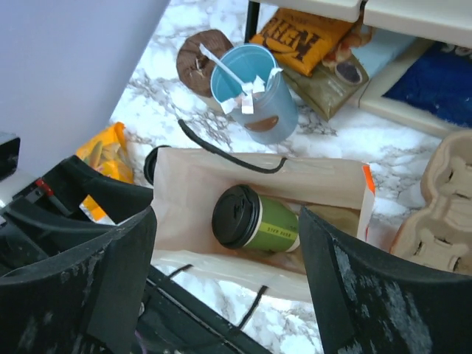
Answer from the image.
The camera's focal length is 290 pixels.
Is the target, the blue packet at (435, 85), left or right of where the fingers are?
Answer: Right, no doubt.
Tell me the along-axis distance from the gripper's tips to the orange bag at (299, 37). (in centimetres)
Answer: The orange bag at (299, 37) is 42.1 centimetres ahead.
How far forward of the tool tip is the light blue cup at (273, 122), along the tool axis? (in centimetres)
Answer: Approx. 29.2 centimetres.
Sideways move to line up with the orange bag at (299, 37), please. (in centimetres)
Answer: From here, 11.4 centimetres to the right.
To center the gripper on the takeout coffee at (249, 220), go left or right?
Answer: Right, that's it.
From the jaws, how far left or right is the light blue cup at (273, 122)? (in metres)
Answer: Just about 0.066 metres to the right.
